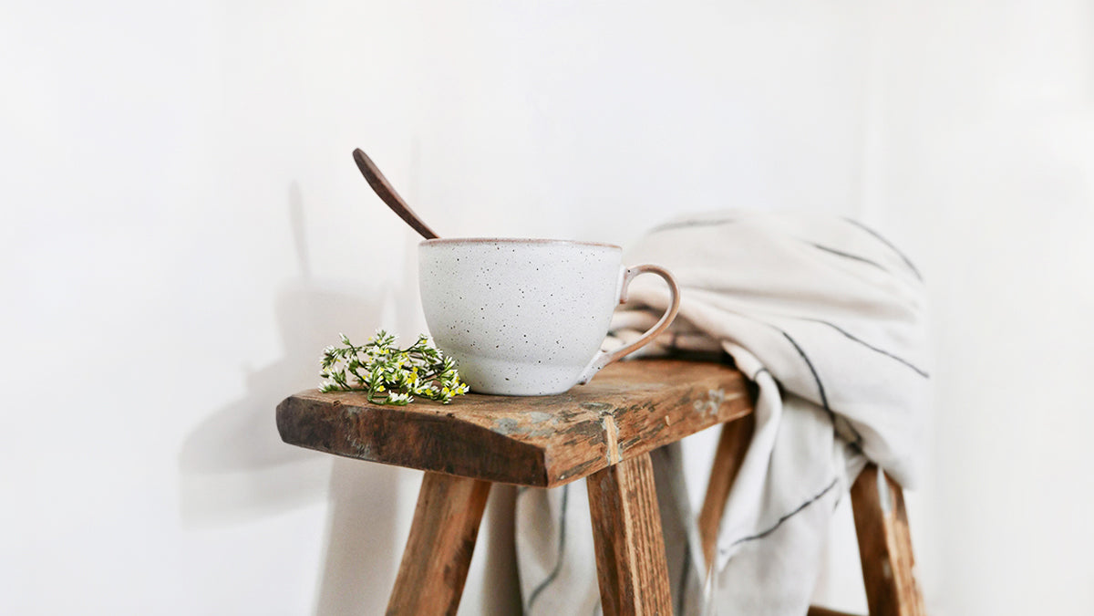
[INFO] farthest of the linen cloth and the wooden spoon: the linen cloth
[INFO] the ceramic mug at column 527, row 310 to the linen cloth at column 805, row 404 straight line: 0.31 meters
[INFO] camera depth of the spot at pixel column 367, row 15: 0.58 meters
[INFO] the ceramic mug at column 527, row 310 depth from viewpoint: 0.46 meters
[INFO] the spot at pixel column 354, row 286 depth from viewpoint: 0.58 meters
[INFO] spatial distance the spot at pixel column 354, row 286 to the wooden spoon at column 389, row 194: 0.09 meters
